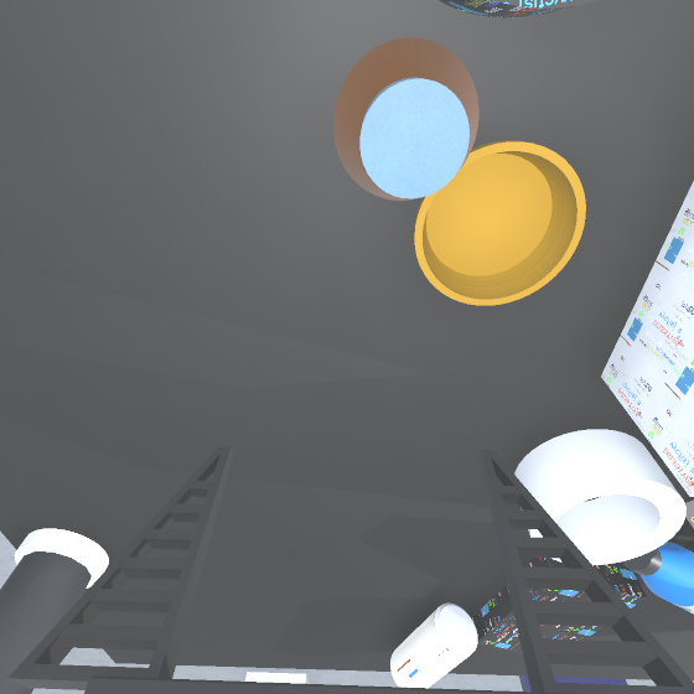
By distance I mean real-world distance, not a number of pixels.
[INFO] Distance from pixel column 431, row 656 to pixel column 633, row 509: 282 mm
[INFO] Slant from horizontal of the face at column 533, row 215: 0 deg
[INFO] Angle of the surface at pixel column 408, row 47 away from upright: 27 deg
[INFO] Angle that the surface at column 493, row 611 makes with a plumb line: 0 deg
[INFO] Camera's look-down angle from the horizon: 56 deg
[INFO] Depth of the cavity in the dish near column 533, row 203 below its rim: 23 mm
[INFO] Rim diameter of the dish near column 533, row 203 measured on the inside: 80 mm
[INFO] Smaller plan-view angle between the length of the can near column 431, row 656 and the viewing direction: 16 deg
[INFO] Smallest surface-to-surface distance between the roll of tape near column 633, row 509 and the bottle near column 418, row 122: 247 mm
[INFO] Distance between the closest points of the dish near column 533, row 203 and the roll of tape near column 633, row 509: 150 mm
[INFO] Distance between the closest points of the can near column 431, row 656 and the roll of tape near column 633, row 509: 184 mm
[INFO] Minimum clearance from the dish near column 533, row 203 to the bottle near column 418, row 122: 11 mm
